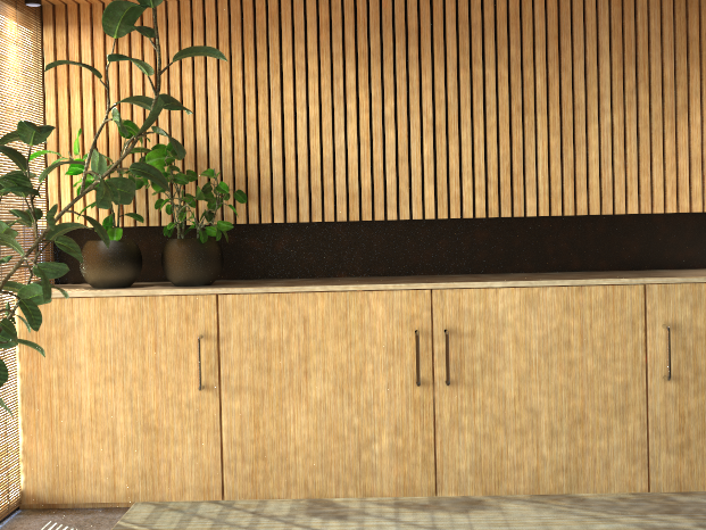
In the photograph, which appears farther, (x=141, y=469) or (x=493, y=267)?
(x=493, y=267)

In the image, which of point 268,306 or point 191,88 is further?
point 191,88

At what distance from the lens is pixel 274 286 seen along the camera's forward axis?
5.89 meters

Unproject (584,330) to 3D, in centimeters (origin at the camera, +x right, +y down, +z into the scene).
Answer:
(133, 37, 578)

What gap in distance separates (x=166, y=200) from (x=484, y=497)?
3915 mm

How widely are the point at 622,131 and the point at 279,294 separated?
2400 millimetres

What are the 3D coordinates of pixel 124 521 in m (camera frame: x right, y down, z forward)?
(-0.55, 0.62, 2.44)

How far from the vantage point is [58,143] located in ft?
21.2

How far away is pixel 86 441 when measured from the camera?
589 cm

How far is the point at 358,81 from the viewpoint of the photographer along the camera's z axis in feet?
21.5

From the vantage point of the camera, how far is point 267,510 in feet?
8.22

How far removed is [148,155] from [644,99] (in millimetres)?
3099

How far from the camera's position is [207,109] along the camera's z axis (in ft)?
21.6

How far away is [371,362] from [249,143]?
163 cm

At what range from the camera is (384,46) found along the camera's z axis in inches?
250

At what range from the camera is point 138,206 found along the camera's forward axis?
21.1 ft

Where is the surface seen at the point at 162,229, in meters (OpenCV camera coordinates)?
(-1.26, -0.24, 6.64)

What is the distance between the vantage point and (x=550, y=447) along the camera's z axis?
5814 millimetres

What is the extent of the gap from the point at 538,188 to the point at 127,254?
2577 millimetres

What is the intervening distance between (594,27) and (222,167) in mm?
2539
